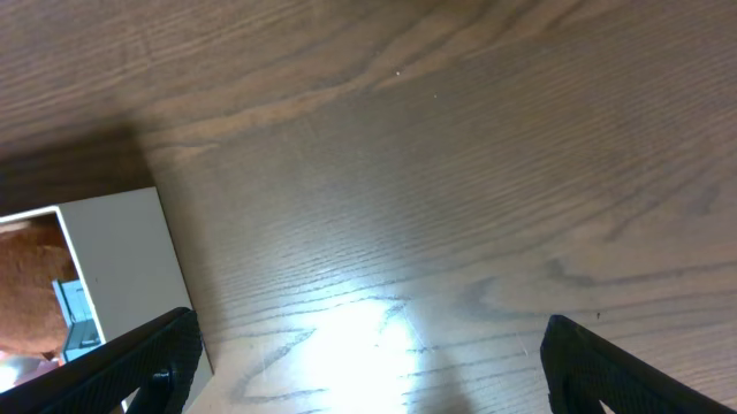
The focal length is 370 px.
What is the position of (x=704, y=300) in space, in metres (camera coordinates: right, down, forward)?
(0.285, 0.080, 0.311)

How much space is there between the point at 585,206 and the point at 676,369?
168 mm

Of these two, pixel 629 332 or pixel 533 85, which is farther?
pixel 629 332

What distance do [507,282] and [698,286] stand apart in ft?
0.52

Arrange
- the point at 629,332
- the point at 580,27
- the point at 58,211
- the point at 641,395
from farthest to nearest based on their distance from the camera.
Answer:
the point at 629,332
the point at 580,27
the point at 58,211
the point at 641,395

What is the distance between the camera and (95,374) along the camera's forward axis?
0.199 feet

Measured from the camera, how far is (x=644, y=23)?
0.928 ft

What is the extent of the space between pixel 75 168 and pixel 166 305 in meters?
0.15

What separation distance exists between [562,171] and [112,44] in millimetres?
390

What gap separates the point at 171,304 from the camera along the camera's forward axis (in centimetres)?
31.2

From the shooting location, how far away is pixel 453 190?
1.022 ft

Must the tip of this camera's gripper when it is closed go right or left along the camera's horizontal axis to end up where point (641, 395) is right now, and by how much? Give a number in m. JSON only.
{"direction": "right", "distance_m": 0.047}

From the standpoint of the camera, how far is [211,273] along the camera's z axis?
1.106 ft

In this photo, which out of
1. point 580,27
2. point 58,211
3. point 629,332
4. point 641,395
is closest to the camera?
point 641,395

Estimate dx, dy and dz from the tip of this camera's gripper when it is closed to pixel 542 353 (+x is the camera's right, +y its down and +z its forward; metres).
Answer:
(0.046, 0.004, 0.001)

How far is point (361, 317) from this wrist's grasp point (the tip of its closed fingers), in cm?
24.8

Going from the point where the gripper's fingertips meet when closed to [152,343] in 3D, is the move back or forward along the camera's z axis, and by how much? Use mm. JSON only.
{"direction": "back", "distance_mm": 20}

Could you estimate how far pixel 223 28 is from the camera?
30.4cm

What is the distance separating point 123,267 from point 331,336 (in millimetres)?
177

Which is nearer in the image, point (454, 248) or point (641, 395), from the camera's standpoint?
point (641, 395)

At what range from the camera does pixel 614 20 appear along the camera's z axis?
28.4 centimetres

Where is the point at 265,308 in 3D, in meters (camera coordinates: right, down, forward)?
(-0.090, 0.094, 0.339)

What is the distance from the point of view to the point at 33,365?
0.30 meters

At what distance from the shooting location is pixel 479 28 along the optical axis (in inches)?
11.47

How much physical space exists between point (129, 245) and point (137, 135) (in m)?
0.10

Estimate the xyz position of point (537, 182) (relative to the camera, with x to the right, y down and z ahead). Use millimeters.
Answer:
(141, -19, 306)

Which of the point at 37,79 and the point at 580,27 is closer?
the point at 580,27
